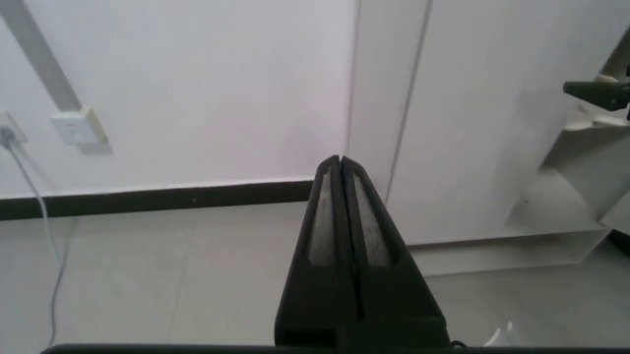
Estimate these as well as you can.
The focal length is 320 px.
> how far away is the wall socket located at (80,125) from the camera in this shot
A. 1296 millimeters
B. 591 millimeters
B.
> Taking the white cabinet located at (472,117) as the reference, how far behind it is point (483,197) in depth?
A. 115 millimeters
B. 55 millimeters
A.
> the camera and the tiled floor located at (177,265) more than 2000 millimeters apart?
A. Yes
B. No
B.
